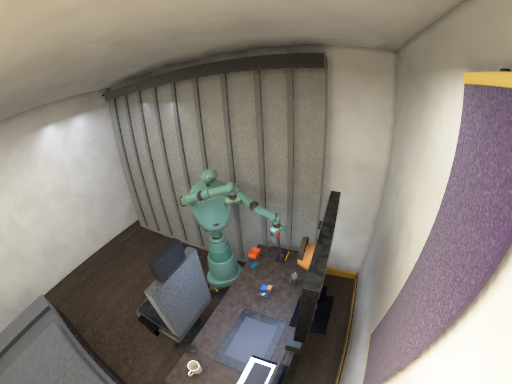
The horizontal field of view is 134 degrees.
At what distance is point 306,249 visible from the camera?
3.971 ft

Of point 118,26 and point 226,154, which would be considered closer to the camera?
point 118,26

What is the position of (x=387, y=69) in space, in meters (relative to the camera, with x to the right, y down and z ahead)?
(1.167, -1.087, 1.492)

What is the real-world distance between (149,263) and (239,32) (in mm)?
1620

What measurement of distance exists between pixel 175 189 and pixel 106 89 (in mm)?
2318

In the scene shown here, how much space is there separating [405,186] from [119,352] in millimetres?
3178

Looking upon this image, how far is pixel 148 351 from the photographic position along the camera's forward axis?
175.9cm

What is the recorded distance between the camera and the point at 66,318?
1.70 metres

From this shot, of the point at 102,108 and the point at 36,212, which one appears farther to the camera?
the point at 102,108

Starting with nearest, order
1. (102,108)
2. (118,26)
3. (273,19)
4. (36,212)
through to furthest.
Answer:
(118,26) → (273,19) → (36,212) → (102,108)

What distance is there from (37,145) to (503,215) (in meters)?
4.17

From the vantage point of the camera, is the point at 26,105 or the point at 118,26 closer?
the point at 118,26

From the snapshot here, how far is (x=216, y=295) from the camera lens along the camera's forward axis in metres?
2.53

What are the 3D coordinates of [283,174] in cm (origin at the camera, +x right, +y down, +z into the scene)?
(26.9, -17.1, 213.3)

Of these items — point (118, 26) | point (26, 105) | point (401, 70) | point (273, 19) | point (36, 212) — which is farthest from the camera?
point (36, 212)

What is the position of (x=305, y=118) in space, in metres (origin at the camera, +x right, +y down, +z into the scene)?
(0.429, -0.637, 1.797)

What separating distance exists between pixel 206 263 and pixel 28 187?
9.867ft

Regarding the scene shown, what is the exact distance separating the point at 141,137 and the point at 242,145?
1613 millimetres

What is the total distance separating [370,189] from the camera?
6.781 ft

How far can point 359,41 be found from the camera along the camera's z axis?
1.31 metres

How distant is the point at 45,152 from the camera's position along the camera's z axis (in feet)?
7.07

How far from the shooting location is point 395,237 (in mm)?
1284

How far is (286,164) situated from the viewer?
2.07m
